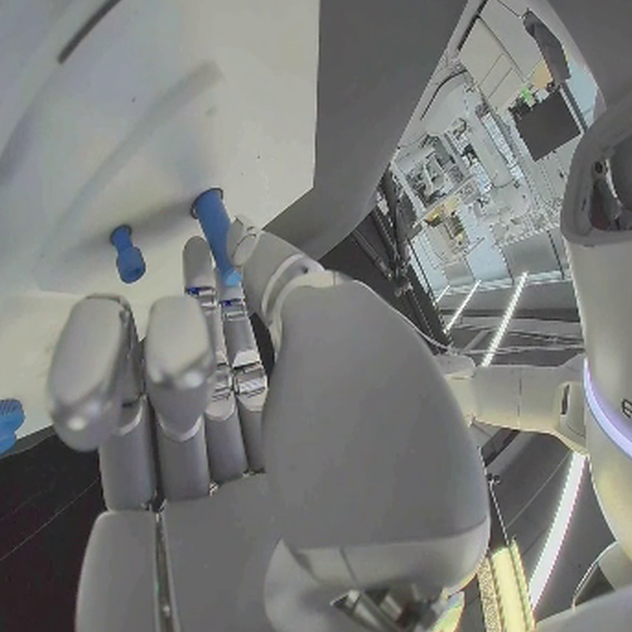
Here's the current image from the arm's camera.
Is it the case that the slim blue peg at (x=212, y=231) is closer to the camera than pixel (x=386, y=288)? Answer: Yes.
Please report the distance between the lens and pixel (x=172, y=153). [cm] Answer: Looks like 8.8 cm.
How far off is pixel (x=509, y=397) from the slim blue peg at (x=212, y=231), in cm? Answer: Estimated: 46.8 cm.
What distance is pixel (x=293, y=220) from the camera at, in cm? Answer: About 28.6 cm from the camera.
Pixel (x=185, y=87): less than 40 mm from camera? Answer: No.
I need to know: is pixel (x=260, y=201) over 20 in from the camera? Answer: No.
